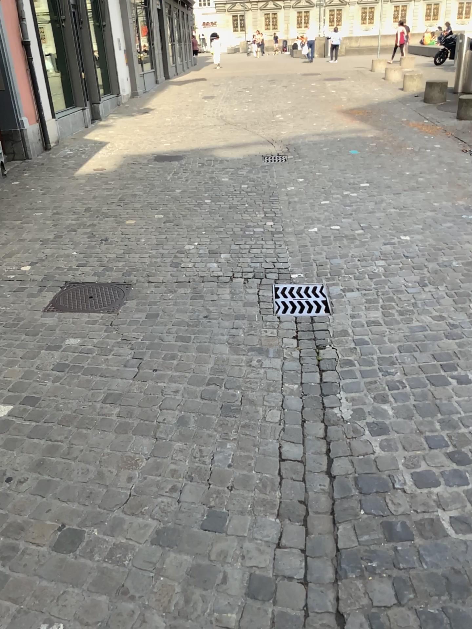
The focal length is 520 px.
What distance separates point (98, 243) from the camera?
15.3ft

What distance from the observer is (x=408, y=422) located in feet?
7.65

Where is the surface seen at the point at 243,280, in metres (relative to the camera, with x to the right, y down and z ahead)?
(0.06, -0.21, 3.90)

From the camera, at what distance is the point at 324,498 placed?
1.99 metres

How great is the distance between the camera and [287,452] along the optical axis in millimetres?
2236

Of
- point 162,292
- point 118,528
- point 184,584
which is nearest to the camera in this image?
point 184,584

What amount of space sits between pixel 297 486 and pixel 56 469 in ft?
3.24

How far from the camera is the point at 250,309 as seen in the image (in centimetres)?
346

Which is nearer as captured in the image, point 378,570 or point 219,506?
point 378,570

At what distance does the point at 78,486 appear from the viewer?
81.2 inches

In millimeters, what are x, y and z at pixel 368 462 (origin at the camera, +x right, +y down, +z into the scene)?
(550, 635, 2143)

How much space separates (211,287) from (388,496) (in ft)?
7.09

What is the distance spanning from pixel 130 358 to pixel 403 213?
322cm

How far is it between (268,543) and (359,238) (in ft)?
10.6

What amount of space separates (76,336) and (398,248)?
8.63 feet

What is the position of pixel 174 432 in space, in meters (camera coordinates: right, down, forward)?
(-0.27, 0.57, 2.36)

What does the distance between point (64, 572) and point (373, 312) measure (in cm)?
233

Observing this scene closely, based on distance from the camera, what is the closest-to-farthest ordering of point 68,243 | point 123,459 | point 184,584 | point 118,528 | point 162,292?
point 184,584 < point 118,528 < point 123,459 < point 162,292 < point 68,243

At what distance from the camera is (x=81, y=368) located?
2.84 meters

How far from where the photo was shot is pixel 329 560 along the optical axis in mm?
1744

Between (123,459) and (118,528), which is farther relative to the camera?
(123,459)

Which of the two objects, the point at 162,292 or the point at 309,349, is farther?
the point at 162,292

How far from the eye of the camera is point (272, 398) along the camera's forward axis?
102 inches
